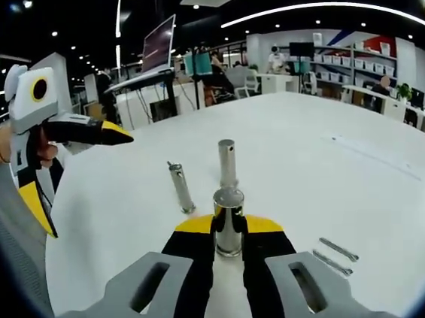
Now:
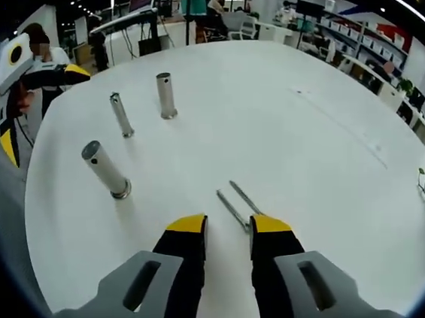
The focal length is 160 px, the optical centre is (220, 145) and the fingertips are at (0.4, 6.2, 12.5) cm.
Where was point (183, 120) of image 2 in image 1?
[246, 188]
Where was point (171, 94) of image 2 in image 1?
[234, 163]
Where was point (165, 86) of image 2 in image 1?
[229, 155]
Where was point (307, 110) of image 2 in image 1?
[345, 154]
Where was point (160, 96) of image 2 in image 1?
[222, 165]
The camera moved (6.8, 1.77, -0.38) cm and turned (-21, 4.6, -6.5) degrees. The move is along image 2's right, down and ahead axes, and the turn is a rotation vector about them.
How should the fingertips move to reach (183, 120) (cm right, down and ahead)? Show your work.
Same point in image 1: (246, 188)
Lens distortion: small
Corrected for the turn = (246, 188) rotated by (21, -4.6, 6.5) degrees = (231, 130)
Shift in x = 231 - 183 = 48 px
Pixels from centre = 231 - 220 = 11 px
Depth = (focal length × move right - pixels from centre × move ahead) / shift = (160 × 6.8 - 11 × (-0.38)) / 48 = (1088 - (-4.18)) / 48 = 1092.18 / 48 = 22.8 cm
Right of the camera ≈ -5.5 cm
Down from the camera ≈ -3.6 cm
From the fingertips = (right, down, depth) - fingertips = (-5.5, -3.6, 22.8) - (0.4, 6.2, 12.5) = (-5.9, -9.8, 10.3) cm
If I closed now, would that point be between the fingertips? no
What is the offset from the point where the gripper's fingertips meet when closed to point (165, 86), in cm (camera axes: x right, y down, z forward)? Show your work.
Same point in image 1: (229, 155)
Lens distortion: too large to triangulate
Depth by eye ≈ 18.4 cm
Right of the camera ≈ -7.0 cm
Down from the camera ≈ -7.4 cm
From the fingertips = (right, down, depth) - fingertips = (-7.0, -7.4, 18.4) - (0.4, 6.2, 12.5) = (-7.4, -13.6, 5.9) cm
If I closed now, would that point be between the fingertips? no
